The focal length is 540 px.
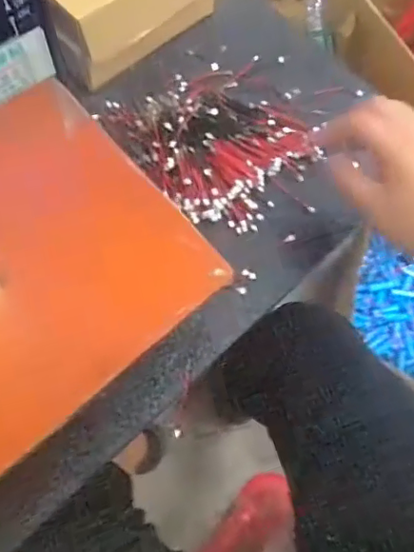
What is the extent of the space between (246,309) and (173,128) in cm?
17.6

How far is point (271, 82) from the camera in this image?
52.5cm

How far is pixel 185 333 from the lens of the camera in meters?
0.438

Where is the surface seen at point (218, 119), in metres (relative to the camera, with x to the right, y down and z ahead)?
(0.011, -0.147, 0.497)

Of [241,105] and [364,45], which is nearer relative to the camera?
[241,105]

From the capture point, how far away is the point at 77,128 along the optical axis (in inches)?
14.50

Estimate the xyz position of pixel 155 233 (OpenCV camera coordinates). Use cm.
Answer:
(-3.3, -2.7, 34.5)

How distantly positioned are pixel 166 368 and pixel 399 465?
297 mm

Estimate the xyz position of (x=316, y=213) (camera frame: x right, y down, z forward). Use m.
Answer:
(0.097, -0.055, 0.474)

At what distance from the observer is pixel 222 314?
0.447 meters

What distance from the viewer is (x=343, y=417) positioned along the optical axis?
24.02 inches

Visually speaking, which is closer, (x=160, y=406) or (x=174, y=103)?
(x=160, y=406)

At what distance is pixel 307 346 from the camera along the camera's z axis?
2.082ft

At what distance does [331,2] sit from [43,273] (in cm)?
90.7

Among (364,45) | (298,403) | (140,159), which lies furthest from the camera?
(364,45)

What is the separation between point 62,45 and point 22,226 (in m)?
0.200

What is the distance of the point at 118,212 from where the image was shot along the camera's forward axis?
13.79 inches

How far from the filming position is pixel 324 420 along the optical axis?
2.023 ft

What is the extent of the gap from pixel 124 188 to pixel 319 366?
0.364 metres

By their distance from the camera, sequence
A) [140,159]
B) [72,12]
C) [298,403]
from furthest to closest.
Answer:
[298,403] → [140,159] → [72,12]

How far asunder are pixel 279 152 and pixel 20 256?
10.08 inches

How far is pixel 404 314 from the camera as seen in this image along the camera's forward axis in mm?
960

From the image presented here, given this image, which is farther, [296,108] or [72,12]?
[296,108]
